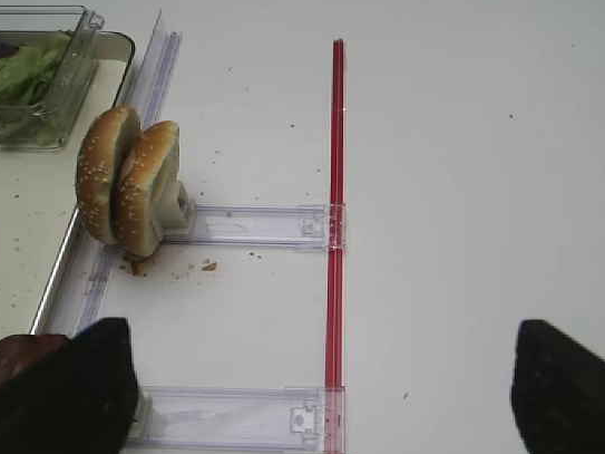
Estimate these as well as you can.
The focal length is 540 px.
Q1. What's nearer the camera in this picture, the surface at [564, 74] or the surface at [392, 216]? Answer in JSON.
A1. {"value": "surface at [392, 216]"}

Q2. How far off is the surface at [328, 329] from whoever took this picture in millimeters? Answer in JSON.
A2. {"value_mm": 362}

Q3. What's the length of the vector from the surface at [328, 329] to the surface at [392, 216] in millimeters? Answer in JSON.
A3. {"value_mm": 105}

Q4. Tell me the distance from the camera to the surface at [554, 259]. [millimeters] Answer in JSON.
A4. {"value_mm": 388}

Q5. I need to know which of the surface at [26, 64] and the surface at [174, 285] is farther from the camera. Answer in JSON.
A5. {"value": "surface at [26, 64]"}

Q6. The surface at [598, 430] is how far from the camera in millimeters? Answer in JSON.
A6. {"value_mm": 85}

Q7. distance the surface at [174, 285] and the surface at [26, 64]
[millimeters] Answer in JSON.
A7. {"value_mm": 258}

